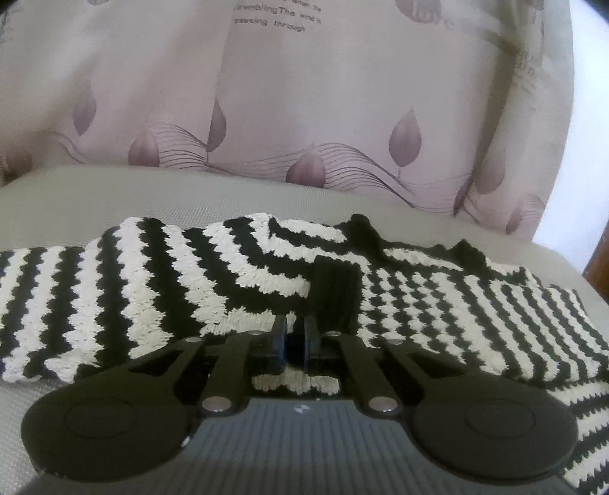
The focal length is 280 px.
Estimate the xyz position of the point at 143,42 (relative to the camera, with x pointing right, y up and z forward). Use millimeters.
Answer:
(-238, 315, 295)

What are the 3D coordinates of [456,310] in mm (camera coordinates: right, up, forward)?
(146, -55, 238)

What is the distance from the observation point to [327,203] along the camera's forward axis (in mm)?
404

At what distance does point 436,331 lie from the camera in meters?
0.21

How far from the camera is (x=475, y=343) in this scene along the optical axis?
20.4 cm

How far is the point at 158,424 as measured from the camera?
0.05 metres

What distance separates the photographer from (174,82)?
34.0 centimetres

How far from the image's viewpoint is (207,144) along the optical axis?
1.300 feet

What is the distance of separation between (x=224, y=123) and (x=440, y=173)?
1.193ft

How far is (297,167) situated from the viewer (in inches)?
16.78

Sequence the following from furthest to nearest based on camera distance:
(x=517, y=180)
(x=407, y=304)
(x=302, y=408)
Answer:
(x=517, y=180), (x=407, y=304), (x=302, y=408)

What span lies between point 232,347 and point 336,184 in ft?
1.30

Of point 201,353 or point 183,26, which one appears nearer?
point 201,353

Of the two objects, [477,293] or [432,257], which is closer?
[477,293]

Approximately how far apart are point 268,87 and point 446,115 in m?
0.28

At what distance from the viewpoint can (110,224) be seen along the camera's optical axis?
268mm

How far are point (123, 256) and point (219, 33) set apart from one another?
32.5cm
